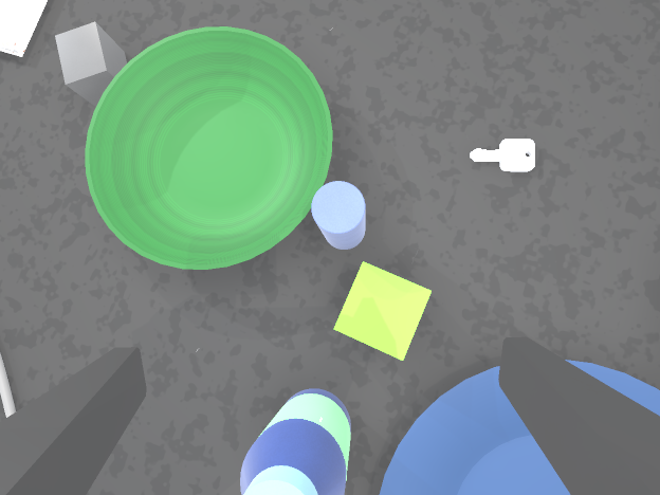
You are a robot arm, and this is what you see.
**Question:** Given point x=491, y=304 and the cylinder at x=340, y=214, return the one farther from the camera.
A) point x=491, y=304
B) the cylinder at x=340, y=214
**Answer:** A

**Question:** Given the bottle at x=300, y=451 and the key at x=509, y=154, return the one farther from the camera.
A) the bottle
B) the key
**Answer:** B

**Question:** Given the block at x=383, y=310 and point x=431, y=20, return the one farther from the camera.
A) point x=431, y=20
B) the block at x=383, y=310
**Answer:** A

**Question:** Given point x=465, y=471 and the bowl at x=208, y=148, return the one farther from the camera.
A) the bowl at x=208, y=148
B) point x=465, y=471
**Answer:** A

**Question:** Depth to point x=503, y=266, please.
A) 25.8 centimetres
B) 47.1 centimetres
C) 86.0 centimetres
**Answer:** A

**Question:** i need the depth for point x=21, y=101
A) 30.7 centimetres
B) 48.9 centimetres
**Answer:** A

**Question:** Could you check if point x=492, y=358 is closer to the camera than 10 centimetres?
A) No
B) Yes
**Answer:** A

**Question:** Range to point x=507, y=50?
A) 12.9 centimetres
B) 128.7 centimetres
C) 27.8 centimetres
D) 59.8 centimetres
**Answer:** C

